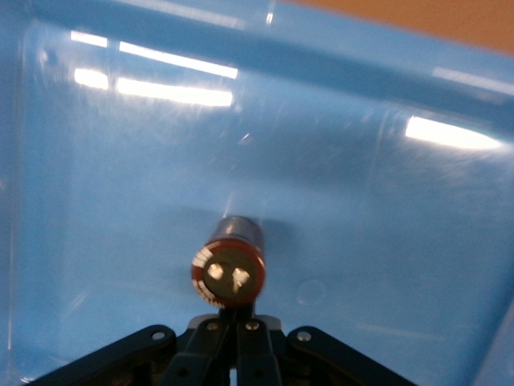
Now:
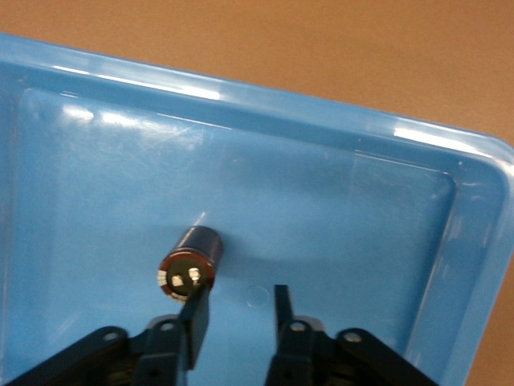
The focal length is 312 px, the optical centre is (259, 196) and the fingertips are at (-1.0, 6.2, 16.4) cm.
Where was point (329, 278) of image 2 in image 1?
[397, 274]
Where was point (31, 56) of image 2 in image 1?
out of view
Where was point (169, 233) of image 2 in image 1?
[206, 214]
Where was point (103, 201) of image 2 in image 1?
[128, 170]
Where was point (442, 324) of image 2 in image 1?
out of view
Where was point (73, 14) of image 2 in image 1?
out of view
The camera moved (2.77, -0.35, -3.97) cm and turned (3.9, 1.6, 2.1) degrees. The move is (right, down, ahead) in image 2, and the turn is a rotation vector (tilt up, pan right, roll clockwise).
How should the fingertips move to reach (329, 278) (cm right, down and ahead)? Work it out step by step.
In image 1: (397, 274)
Lens distortion: small
Without the rotation = (397, 274) rotated by (-3.9, -1.6, -2.1) degrees = (392, 291)
Shift in x = 392 - 329 = 63 px
Pixels from centre = 392 - 259 = 133 px
Depth = (focal length * move right - pixels from centre * move ahead) / shift = (312 * 2.77 - 133 * (-3.97)) / 63 = (864.24 - (-528.01)) / 63 = 1392.25 / 63 = 22.1 cm
Right of the camera = (x - centre x) * depth / focal length = (329 - 259) * 22.1 / 312 = 5.0 cm
Down from the camera = (y - centre y) * depth / focal length = (278 - 196) * 22.1 / 312 = 5.8 cm
From the fingertips = (right, down, depth) - fingertips = (5.0, 5.8, 22.1) - (-1.0, 6.2, 16.4) = (6.0, -0.4, 5.7) cm
Would closing now pinch that exact spot? no
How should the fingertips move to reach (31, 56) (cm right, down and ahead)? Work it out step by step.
In image 1: out of view, so can't triangulate
Depth ~ 15.7 cm
Right of the camera = (x - centre x) * depth / focal length = (31 - 259) * 15.7 / 312 = -11.5 cm
Down from the camera = (y - centre y) * depth / focal length = (56 - 196) * 15.7 / 312 = -7.0 cm
From the fingertips = (right, down, depth) - fingertips = (-11.5, -7.0, 15.7) - (-1.0, 6.2, 16.4) = (-10.5, -13.2, -0.7) cm
Would closing now pinch that exact spot? no
